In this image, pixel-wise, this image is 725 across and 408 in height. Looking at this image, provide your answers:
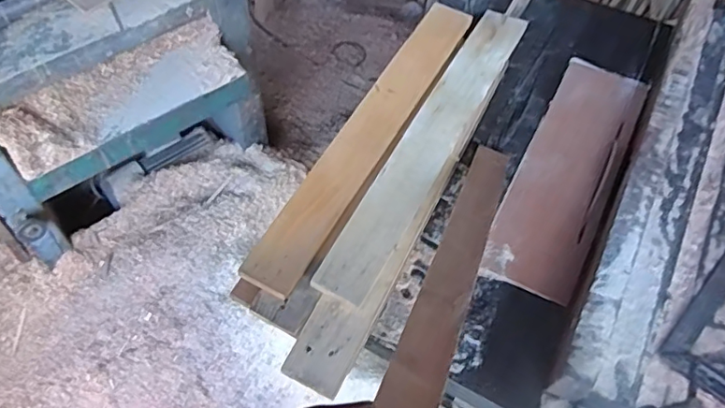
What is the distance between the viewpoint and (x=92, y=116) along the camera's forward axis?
1.100 meters

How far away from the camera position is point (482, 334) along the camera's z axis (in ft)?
2.475

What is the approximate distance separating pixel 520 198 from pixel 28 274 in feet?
4.278

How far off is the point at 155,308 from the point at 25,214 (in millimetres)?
366

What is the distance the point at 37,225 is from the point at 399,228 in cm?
93.8

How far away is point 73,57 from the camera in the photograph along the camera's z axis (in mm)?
1042

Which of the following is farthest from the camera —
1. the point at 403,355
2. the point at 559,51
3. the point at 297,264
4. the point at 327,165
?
the point at 559,51

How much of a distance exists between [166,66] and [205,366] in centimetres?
67.6

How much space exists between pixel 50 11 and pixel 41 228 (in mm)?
485

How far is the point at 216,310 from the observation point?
4.204 ft

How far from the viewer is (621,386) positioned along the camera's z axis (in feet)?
2.243

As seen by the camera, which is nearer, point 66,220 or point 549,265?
point 549,265

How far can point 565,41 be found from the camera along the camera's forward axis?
108.0 centimetres

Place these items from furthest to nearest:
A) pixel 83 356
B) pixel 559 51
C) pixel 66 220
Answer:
pixel 66 220 > pixel 83 356 > pixel 559 51

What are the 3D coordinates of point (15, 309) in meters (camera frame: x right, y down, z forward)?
(-0.944, 0.286, 1.407)

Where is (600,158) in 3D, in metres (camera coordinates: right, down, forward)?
(0.365, -0.068, 0.933)

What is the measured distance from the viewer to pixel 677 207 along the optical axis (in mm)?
833

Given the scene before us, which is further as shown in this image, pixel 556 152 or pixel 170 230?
pixel 170 230

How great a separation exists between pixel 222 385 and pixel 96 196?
30.30 inches

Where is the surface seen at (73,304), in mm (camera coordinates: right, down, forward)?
(-742, 258, 1345)

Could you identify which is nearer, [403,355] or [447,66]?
[403,355]

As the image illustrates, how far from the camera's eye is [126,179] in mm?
1527

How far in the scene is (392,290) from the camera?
0.757 m
